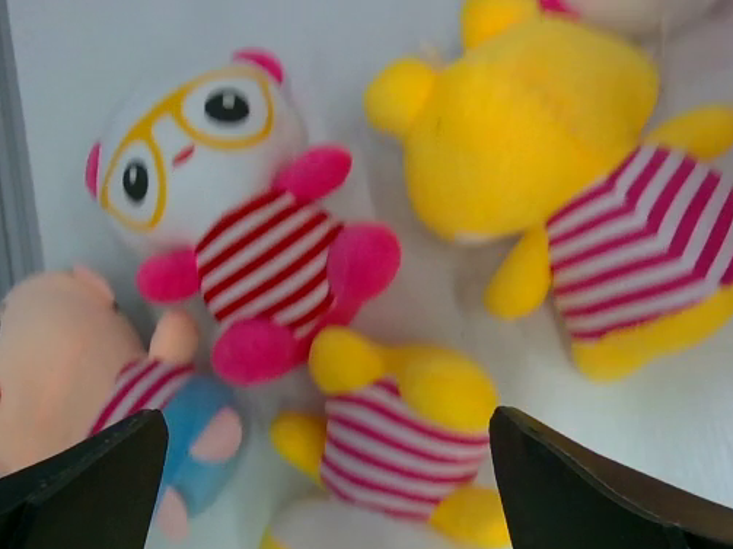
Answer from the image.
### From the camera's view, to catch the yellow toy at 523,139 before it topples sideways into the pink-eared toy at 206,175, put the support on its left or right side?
left

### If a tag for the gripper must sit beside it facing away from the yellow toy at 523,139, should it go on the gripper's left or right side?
left

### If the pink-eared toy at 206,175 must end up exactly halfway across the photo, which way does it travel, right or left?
right

